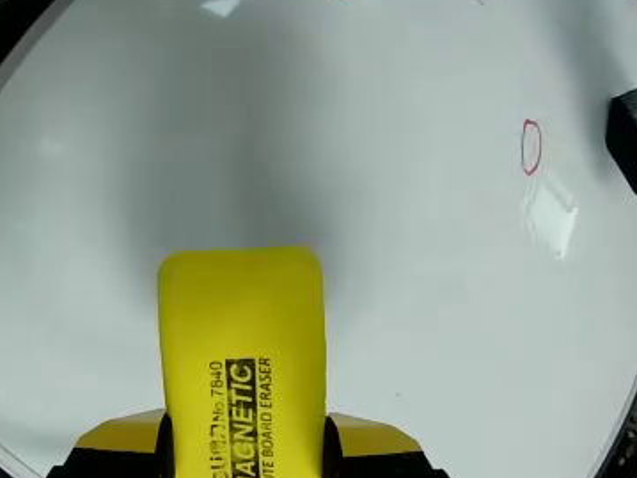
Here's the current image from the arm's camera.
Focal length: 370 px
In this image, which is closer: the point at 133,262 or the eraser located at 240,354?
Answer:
eraser located at 240,354
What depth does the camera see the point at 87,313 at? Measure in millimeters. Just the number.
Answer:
158
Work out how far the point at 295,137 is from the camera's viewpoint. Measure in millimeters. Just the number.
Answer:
189
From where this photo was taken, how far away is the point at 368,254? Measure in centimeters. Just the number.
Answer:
19.3
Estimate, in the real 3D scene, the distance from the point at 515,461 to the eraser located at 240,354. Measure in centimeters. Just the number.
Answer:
24.6
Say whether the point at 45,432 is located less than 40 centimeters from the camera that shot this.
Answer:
Yep
